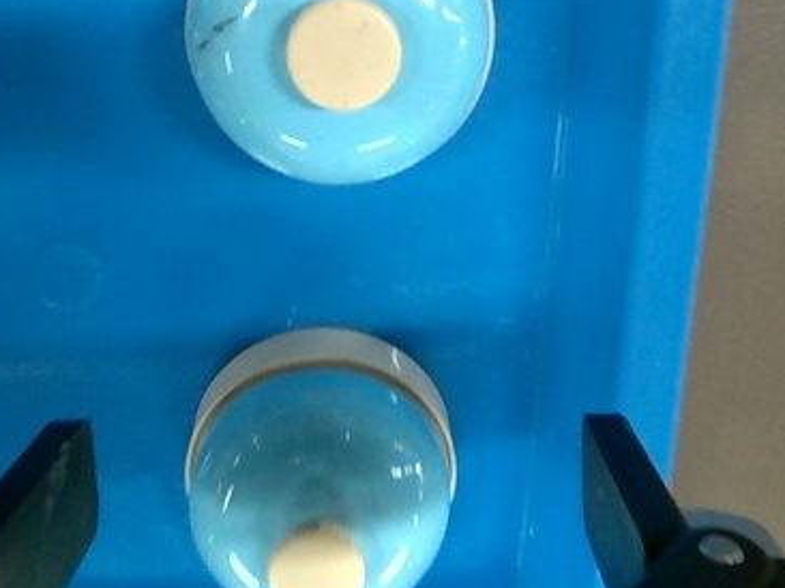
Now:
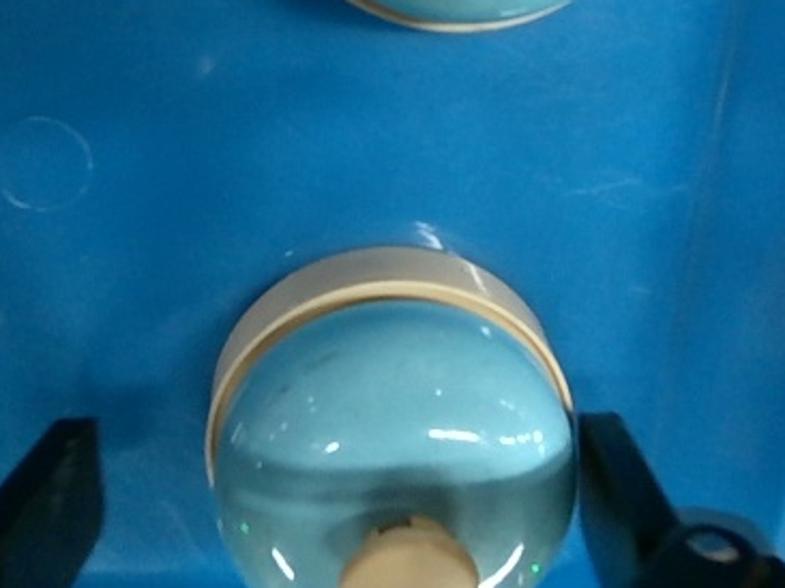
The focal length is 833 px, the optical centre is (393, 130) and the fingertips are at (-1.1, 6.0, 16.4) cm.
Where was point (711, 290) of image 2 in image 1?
[556, 358]
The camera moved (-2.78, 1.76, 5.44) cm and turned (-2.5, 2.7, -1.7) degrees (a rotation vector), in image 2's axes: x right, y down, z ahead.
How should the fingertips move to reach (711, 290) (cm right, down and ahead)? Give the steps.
Same point in image 1: (556, 358)
Lens distortion: small
With the camera's turn undone = (556, 358) rotated by (2.5, -2.7, 1.7) degrees = (508, 322)
Parallax in x = 508 − 711 = -203 px
Pixels from centre = 508 − 393 = 115 px
Depth = (focal length × move right − pixels from centre × move ahead) ÷ parallax = (833 × (-2.78) − 115 × 5.44) ÷ (-203) = (-2315.74 − 625.6) ÷ (-203) = -2941.34 ÷ (-203) = 14.5 cm
Right of the camera = (x − centre x) × depth ÷ focal length = (711 − 393) × 14.5 ÷ 833 = 5.5 cm
Down from the camera = (y − centre y) × depth ÷ focal length = (290 − 130) × 14.5 ÷ 833 = 2.8 cm
Offset = (right, down, depth) − fingertips = (5.5, 2.8, 14.5) − (-1.1, 6.0, 16.4) = (6.6, -3.2, -1.9) cm
Between the fingers? no
